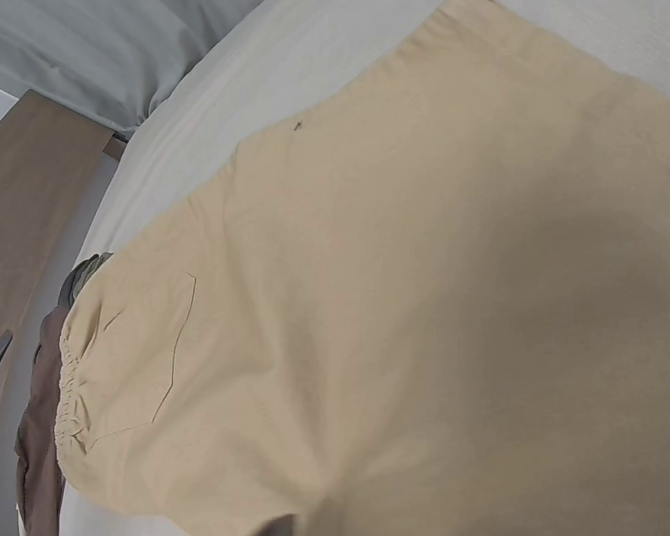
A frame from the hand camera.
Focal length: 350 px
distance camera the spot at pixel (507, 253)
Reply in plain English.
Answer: In camera coordinates, the spot at pixel (507, 253) has a depth of 4.5 inches.
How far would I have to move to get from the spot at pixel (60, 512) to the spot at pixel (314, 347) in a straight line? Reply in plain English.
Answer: The distance separating the spot at pixel (60, 512) and the spot at pixel (314, 347) is roughly 20.0 inches.
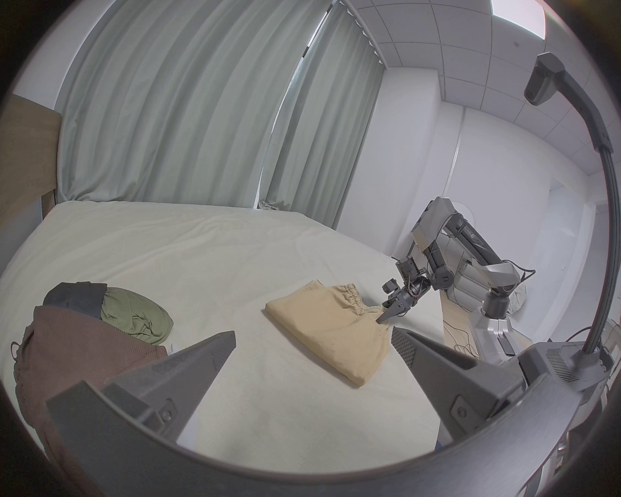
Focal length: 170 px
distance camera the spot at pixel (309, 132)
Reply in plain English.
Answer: In camera coordinates, the spot at pixel (309, 132) has a depth of 54.1 inches.
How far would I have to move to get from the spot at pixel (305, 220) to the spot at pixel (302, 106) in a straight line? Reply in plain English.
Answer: The distance separating the spot at pixel (305, 220) and the spot at pixel (302, 106) is roughly 40.2 inches.
